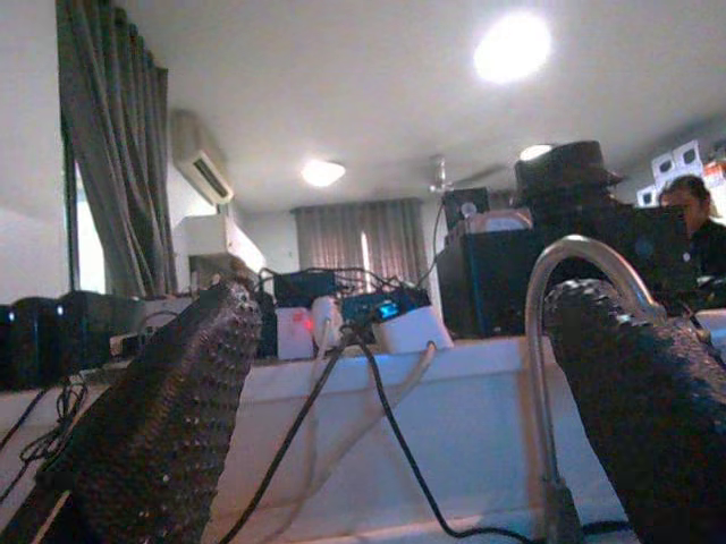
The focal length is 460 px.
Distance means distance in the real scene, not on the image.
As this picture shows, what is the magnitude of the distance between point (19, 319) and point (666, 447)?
68.0 cm

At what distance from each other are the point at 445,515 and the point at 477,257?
32.8cm

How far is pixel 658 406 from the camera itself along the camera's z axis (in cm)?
6.6

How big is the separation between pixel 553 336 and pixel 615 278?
0.867 feet

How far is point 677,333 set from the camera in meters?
0.071

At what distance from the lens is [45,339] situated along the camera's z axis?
557 millimetres

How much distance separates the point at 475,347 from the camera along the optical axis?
0.503 meters

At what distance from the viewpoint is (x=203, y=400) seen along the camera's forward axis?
73 millimetres

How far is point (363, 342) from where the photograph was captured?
0.510 meters

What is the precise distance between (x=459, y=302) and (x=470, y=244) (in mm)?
89

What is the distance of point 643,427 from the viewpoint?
6.9 centimetres

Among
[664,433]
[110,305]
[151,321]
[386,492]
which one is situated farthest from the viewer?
[151,321]

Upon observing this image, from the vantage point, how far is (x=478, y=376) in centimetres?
51.1

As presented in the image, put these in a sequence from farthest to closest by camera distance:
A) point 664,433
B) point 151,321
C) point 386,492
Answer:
point 151,321
point 386,492
point 664,433

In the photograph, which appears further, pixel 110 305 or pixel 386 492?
pixel 110 305

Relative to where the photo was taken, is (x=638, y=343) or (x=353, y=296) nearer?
(x=638, y=343)

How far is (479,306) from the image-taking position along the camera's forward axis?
63.3 centimetres

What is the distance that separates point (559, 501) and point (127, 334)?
0.576 meters

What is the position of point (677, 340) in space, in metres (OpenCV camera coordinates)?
(0.048, 0.010, 0.070)

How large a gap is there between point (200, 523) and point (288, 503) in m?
0.464

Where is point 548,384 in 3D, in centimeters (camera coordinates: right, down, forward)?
(21.0, 12.6, 51.6)

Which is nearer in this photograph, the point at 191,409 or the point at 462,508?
the point at 191,409

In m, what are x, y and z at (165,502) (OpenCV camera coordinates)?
(-0.027, 0.032, 0.063)
